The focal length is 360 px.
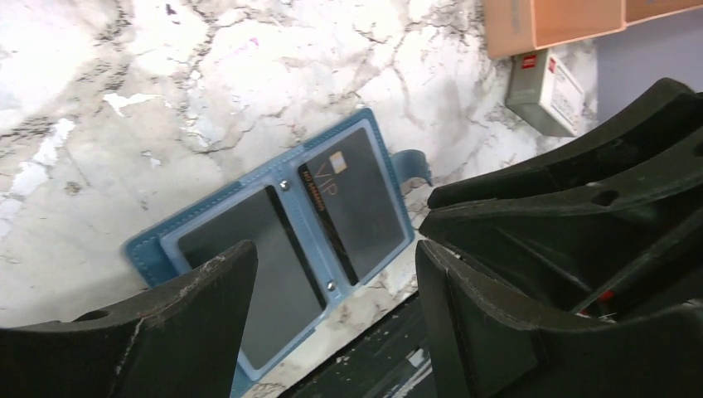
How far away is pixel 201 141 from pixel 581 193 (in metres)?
0.169

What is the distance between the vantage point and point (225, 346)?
4.30 inches

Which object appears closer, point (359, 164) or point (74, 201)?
point (74, 201)

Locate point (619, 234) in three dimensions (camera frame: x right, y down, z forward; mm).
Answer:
(110, 13, 148)

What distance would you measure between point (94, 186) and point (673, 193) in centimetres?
21.6

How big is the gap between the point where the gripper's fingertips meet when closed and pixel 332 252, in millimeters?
67

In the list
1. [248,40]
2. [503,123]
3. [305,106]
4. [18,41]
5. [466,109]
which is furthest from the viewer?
[503,123]

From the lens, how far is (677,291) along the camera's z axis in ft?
0.460

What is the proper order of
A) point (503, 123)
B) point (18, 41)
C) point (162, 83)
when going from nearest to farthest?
1. point (18, 41)
2. point (162, 83)
3. point (503, 123)

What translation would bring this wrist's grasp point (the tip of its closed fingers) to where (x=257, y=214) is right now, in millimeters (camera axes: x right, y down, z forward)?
(-42, -13, 32)

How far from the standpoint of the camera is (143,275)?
0.155 meters

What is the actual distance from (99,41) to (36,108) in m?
0.034

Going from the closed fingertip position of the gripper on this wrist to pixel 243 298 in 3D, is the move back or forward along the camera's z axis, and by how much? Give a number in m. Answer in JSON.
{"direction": "back", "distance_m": 0.022}

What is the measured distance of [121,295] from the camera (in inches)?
6.00

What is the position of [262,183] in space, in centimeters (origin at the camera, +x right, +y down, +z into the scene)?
(-4.7, -1.0, 18.3)

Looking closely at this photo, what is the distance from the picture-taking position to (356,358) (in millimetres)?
254

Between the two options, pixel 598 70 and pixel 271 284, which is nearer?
pixel 271 284

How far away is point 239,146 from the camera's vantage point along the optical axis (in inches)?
7.14

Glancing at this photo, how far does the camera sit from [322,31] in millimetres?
207

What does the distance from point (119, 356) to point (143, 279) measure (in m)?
0.112

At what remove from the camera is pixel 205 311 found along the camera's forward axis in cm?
9.4

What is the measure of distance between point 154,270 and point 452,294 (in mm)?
130

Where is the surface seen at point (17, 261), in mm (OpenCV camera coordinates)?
(-123, 21, 130)

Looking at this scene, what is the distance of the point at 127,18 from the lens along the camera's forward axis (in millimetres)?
144

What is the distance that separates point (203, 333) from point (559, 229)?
148mm

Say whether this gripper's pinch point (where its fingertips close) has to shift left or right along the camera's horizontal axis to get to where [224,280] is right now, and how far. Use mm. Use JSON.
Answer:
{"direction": "left", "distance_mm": 32}

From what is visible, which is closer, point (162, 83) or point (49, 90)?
point (49, 90)
